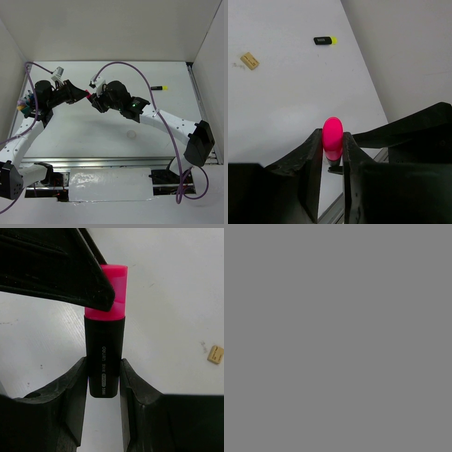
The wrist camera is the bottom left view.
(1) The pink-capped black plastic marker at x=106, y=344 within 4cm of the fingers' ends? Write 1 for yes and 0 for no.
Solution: 1
